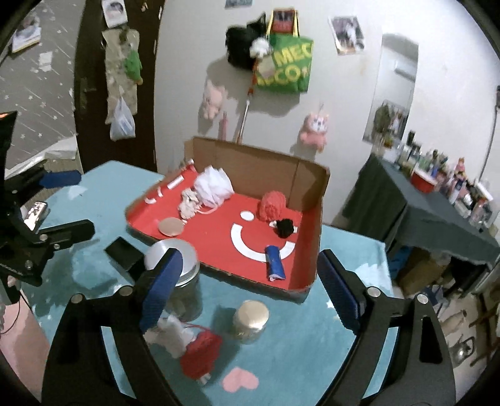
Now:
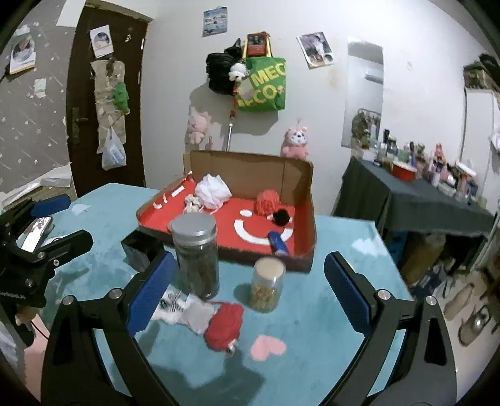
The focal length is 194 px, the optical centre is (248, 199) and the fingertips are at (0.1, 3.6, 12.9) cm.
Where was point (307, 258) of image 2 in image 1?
[302, 294]
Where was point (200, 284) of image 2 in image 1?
[181, 305]
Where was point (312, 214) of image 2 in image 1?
[320, 231]
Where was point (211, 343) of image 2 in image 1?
[185, 369]
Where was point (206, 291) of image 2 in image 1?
[187, 313]
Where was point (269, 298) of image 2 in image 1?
[250, 335]
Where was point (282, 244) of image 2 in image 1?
[280, 264]
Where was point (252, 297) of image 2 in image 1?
[234, 329]
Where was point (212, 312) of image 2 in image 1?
[190, 337]
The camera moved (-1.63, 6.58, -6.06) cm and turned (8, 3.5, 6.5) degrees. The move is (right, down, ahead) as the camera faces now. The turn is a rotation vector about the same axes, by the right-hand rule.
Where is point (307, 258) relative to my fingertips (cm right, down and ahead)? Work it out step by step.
In image 1: (302, 294)
Lens distortion: too large to triangulate
Depth ≈ 29.2 cm
Right of the camera ≈ 9.6 cm
Down from the camera ≈ 9.5 cm
Offset = (right, down, depth) - fingertips = (9.6, 9.5, 29.2) - (0.1, 3.6, 12.9) = (9.5, 5.9, 16.3) cm
Between the fingers? no
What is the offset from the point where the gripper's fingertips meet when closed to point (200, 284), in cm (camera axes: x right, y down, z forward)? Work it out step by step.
In image 1: (181, 305)
Lens distortion: too large to triangulate
Depth ≈ 24.0 cm
Right of the camera ≈ -6.5 cm
Down from the camera ≈ 11.5 cm
Offset = (right, down, depth) - fingertips = (-6.5, 11.5, 24.0) - (0.1, 3.6, 12.9) = (-6.6, 7.9, 11.1) cm
Between the fingers? no
